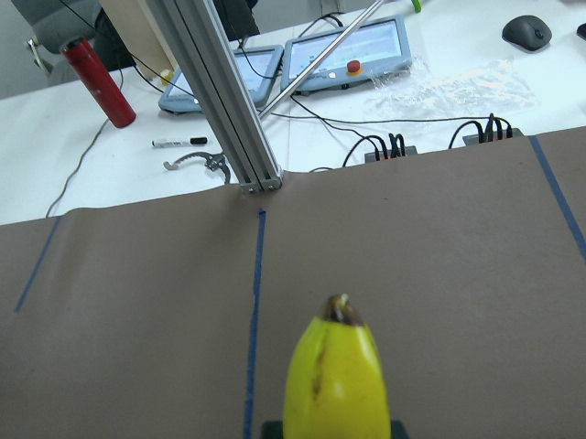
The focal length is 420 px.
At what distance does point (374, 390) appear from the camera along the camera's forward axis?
128 millimetres

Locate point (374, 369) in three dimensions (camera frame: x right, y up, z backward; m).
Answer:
(0.025, -0.047, -0.131)

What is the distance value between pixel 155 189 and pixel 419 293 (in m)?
0.624

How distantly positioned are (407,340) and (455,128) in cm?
46.3

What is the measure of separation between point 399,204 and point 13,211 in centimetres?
90.6

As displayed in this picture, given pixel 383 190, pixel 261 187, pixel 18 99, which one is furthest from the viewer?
pixel 18 99

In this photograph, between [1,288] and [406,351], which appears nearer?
[406,351]

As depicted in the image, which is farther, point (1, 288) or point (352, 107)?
point (352, 107)

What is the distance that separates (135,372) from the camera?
1.768ft

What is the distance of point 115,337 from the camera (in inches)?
22.90

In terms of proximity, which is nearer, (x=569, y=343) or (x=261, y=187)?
(x=569, y=343)

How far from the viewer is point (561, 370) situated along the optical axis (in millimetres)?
416

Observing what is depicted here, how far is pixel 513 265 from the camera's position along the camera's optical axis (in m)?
0.496

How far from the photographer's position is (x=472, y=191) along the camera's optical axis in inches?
22.64

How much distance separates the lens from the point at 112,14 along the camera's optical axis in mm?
1088

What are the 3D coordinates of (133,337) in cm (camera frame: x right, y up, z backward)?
(-21.8, -16.3, -57.3)

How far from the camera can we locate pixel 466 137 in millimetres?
736

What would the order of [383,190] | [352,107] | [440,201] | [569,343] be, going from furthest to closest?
1. [352,107]
2. [383,190]
3. [440,201]
4. [569,343]

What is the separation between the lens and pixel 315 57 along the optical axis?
3.356 ft

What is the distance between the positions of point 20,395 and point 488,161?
2.351 ft

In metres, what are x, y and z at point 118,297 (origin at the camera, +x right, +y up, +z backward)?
(-0.259, -0.118, -0.625)

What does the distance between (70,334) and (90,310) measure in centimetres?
4.0

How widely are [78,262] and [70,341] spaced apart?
14.4 cm
